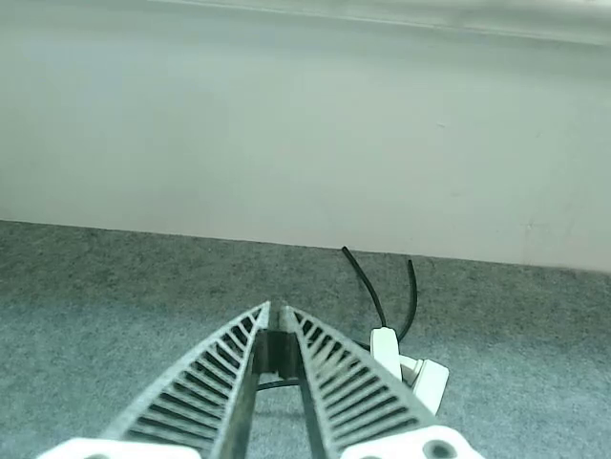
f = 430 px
- deeper object, pixel column 379, row 248 vs pixel column 256, row 113: pixel column 379, row 248
- depth at pixel column 490, row 25: 0.28 m
- direct distance pixel column 490, row 25–pixel column 379, row 248: 0.24 m
- pixel column 61, row 176 observed depth: 0.42 m
- deeper of pixel column 560, row 37 and pixel column 578, row 374: pixel column 578, row 374
- range to pixel column 44, row 393: 0.33 m
